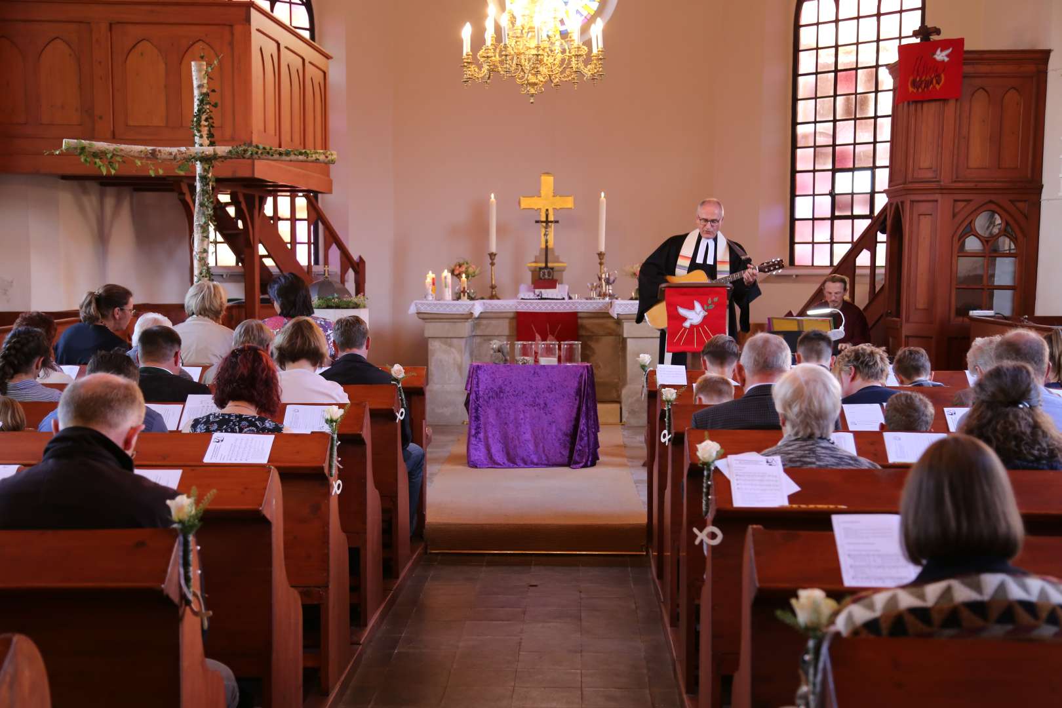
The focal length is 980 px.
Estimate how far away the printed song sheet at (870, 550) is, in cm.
219.3
